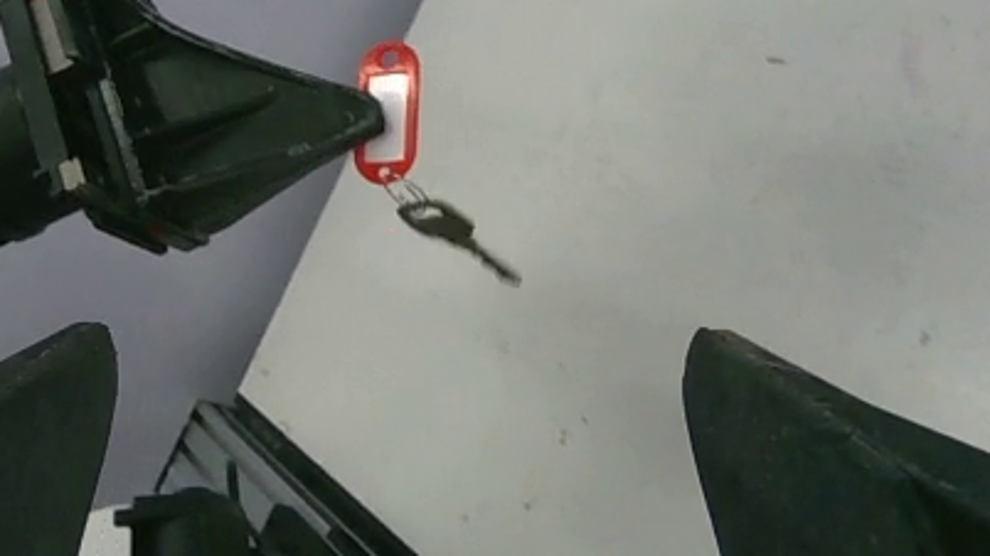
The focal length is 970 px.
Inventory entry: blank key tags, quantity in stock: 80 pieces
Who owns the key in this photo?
Can't tell from the photo.
How far must the arm move sideways so the gripper is aligned with the red tag at (392, 109)?
left by 0.006 m
Is the red tag at (392, 109) beyond where the jaws end up after a 0.07 m advance along their pointing direction?
yes
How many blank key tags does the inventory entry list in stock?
The entry lists 80 pieces in stock.
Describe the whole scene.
A dark gripper at the upper left is by a red key tag with a white label, and a key hangs from the tag on a metal ring. Below is a pale, slightly marked surface, with a grey-purple area to the left and a dark frame-like structure at the lower left. Two dark gripper fingers come in from the left and right edges.
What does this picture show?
It shows a key on a red tag next to a dark robot gripper, over a pale surface, with the fingers of another gripper at the edges.
